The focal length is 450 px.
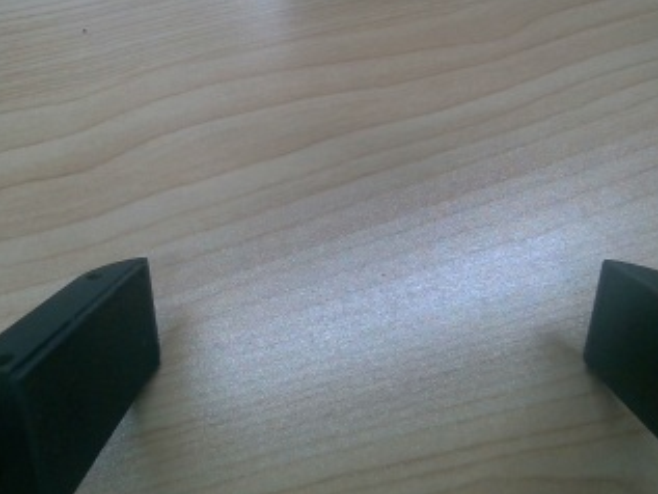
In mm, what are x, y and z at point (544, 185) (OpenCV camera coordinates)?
(57, -16, 119)

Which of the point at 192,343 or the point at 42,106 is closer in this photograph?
the point at 192,343

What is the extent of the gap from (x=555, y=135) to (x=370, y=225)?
61 millimetres

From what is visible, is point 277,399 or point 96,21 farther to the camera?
point 96,21

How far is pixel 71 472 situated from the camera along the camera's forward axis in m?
0.06

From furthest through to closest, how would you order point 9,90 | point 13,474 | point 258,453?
1. point 9,90
2. point 258,453
3. point 13,474

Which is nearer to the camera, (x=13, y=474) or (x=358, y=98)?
(x=13, y=474)

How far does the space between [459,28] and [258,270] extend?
0.10m

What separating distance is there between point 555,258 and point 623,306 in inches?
1.32

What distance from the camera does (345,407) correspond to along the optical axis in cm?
9.5

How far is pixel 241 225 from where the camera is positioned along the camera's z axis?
4.48 inches

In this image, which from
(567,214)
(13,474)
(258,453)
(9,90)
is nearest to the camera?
(13,474)

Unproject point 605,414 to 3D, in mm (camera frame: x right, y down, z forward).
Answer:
(58, 35, 94)

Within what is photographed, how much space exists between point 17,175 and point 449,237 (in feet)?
0.38

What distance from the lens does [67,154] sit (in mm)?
124

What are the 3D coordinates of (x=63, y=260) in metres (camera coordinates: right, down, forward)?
(-0.065, 0.003, 0.110)

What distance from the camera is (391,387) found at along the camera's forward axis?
0.317 ft

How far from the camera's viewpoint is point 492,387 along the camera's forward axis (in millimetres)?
97

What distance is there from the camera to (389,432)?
0.304 feet

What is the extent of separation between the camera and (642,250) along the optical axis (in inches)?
4.35

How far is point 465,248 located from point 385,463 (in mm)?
53

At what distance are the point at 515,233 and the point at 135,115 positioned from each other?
110 millimetres

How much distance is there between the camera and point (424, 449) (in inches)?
3.59
